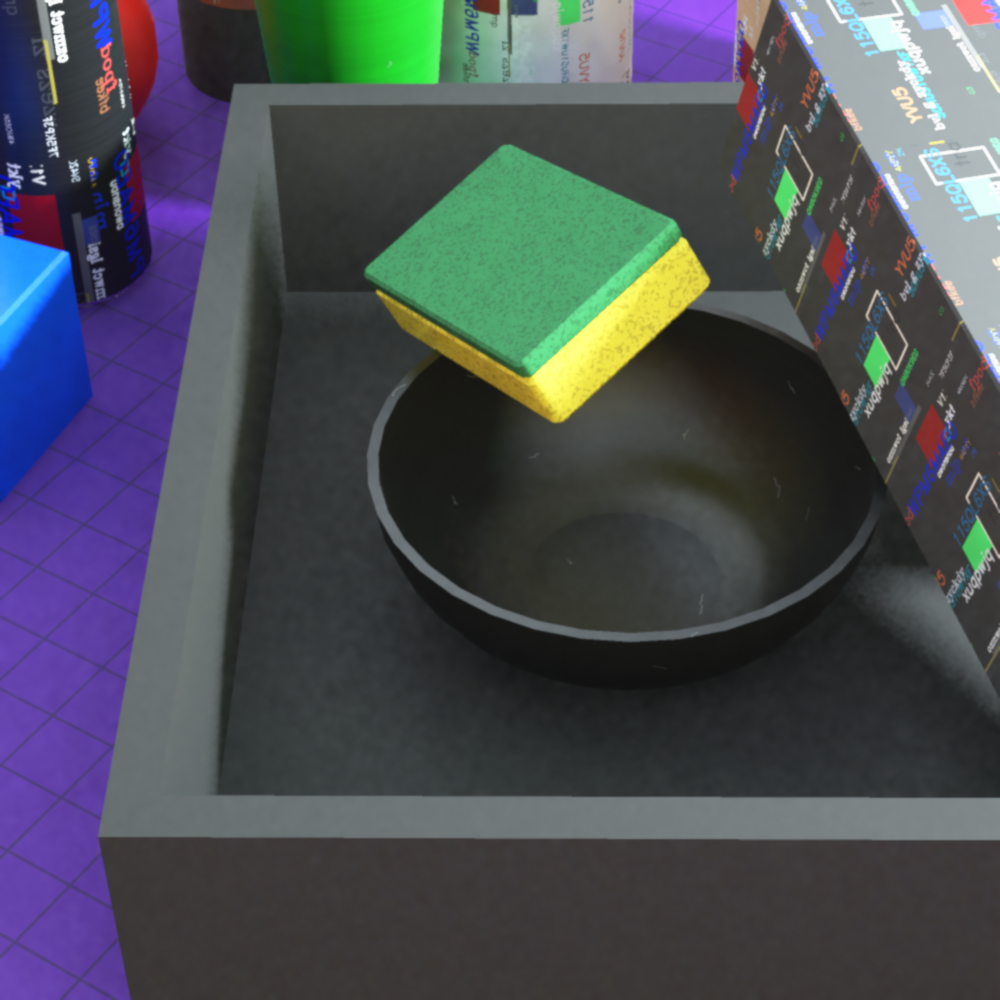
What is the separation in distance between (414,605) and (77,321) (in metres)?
0.143

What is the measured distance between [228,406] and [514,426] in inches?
3.75

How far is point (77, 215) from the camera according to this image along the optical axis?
2.502 feet

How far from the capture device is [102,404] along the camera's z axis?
0.756 meters

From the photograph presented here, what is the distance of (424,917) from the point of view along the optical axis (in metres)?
0.548

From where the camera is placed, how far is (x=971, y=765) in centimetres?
63.7

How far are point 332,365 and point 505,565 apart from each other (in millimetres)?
111

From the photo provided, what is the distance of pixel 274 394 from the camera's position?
0.753 m

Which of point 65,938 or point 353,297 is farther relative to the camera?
point 353,297

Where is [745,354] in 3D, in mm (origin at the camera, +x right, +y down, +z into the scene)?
(71, -42, 699)

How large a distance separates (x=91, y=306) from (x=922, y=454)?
0.997ft

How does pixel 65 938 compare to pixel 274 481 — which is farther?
pixel 274 481

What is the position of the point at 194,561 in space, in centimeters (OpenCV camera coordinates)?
(-7.5, 1.5, 59.4)

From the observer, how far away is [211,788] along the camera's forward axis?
62.1 cm

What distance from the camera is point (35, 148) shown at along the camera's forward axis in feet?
2.439

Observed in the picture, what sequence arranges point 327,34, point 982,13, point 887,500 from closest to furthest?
point 982,13 → point 887,500 → point 327,34

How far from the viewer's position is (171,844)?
1.746ft
